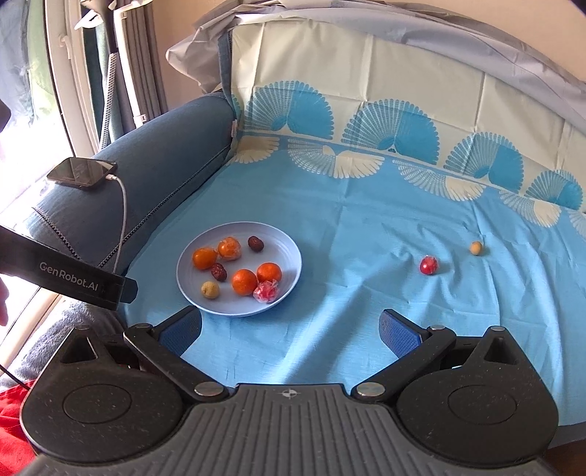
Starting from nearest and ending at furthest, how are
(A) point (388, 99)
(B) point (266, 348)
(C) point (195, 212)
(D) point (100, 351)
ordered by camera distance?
(D) point (100, 351)
(B) point (266, 348)
(C) point (195, 212)
(A) point (388, 99)

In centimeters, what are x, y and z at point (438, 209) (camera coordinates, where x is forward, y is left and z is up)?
(53.0, -31.9, 7.8)

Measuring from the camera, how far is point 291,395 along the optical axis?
0.056 m

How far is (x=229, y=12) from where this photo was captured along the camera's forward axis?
0.545m

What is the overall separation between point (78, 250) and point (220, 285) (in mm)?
229

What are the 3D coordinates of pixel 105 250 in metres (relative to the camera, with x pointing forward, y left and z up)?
(0.365, 0.296, -0.009)

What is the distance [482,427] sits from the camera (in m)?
0.036

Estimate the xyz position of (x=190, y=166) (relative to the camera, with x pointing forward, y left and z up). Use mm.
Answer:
(565, 224, 175)

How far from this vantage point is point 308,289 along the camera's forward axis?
396 mm

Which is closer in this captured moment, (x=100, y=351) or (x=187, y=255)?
(x=100, y=351)

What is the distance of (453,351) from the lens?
76 mm

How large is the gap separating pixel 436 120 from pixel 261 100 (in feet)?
1.534

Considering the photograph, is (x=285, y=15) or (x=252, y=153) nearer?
(x=285, y=15)

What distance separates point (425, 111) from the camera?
0.578 meters

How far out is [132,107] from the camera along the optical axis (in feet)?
2.389

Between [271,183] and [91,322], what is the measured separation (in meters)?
0.458

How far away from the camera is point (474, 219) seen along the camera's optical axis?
0.502 metres

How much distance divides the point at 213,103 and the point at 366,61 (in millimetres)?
423

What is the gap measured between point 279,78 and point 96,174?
0.516 m

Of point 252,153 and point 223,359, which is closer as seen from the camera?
point 223,359

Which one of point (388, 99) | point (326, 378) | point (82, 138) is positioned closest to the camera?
point (326, 378)

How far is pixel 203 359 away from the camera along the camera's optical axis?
1.042 ft

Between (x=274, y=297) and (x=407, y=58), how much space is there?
637 mm
